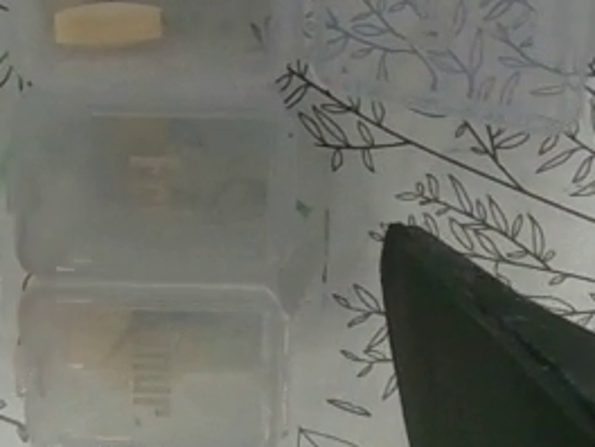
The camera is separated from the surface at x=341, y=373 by 17.4cm.
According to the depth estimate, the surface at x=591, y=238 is 16.8cm from the camera.
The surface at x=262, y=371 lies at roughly 17.3cm from the camera.
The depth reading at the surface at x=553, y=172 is 16.4cm.
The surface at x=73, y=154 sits 15.7cm from the camera.
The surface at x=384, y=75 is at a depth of 15.6cm.
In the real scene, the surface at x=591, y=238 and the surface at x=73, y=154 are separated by 8.7cm, point to point.
